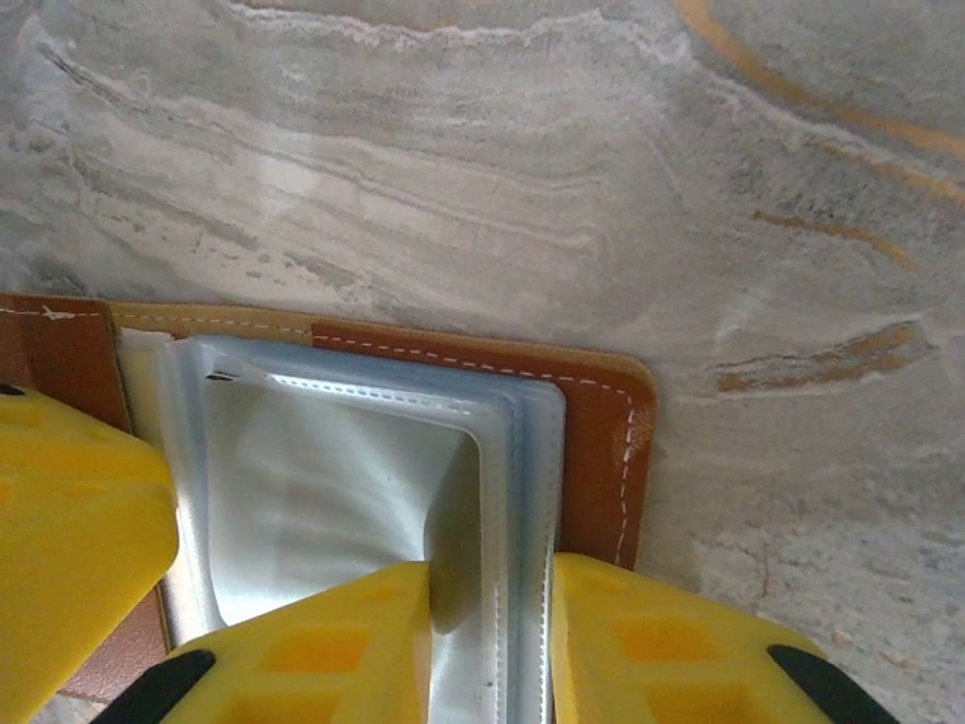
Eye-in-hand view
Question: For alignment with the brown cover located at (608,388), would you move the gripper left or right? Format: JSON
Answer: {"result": "right"}

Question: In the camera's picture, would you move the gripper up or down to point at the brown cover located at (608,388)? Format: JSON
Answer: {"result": "up"}

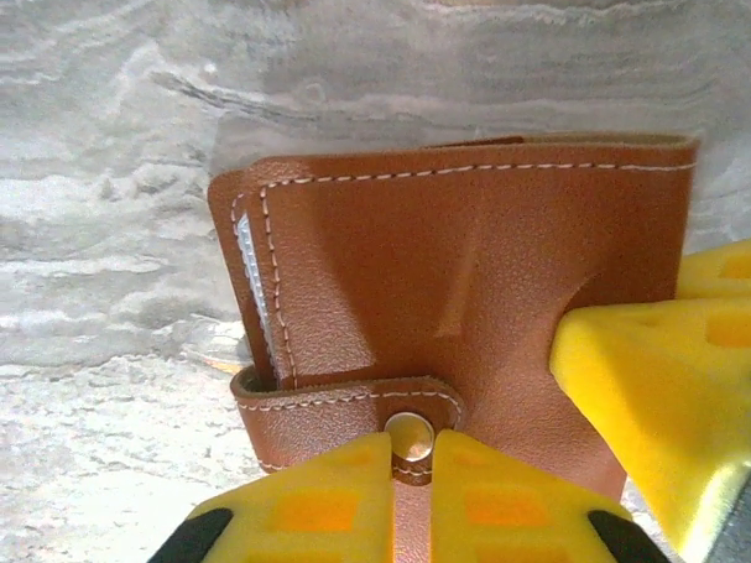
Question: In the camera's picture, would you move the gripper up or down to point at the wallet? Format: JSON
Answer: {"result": "up"}

